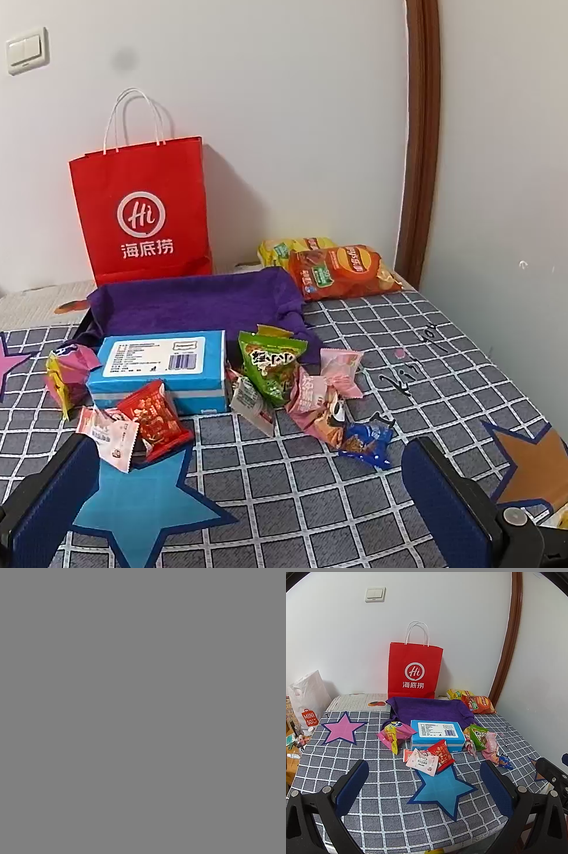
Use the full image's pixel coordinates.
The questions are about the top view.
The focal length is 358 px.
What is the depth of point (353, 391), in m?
0.401
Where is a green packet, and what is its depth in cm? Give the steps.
Location: (270, 370)
Edge pixels: (242, 356), (295, 374)
Apparent span = √((295 - 242)² + (374 - 356)²) = 56 px
Actual span ≈ 5.8 cm
Distance from the camera = focal length · actual span / apparent span = 358 · 5.8 / 56 = 37.1 cm
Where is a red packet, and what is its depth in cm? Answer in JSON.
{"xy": [154, 416], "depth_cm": 35.1}
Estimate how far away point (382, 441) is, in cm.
33.6
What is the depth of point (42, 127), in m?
0.524
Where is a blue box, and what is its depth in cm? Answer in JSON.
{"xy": [163, 367], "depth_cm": 38.2}
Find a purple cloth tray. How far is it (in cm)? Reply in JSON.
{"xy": [186, 306], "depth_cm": 59.7}
